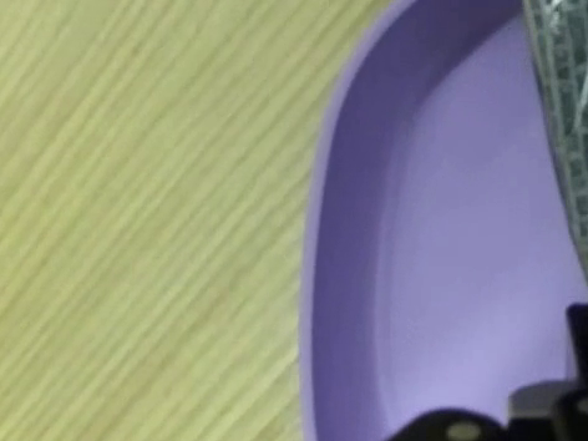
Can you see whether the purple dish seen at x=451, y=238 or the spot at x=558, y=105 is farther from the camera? The farther one is the purple dish seen at x=451, y=238.
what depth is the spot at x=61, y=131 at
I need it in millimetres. Somewhere near 264 millimetres.
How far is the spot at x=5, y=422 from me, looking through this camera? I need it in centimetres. Approximately 29.4 centimetres.
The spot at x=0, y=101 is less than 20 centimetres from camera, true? No
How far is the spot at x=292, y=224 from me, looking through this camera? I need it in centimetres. It's 25.8 centimetres away.
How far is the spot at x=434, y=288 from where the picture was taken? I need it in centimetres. Depth: 25.2 centimetres.
